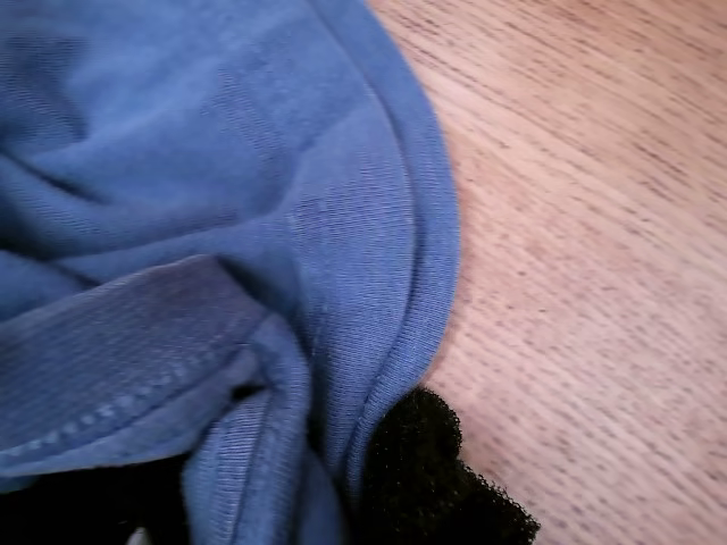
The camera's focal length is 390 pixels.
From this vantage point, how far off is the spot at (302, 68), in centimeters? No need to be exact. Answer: Around 9 centimeters
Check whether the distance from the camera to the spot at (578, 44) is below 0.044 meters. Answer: No
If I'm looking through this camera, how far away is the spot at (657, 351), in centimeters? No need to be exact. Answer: Around 8 centimeters
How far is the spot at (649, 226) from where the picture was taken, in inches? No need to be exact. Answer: Around 3 inches
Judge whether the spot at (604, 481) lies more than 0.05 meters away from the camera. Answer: Yes
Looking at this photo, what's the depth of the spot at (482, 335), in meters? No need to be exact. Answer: Around 0.08 meters
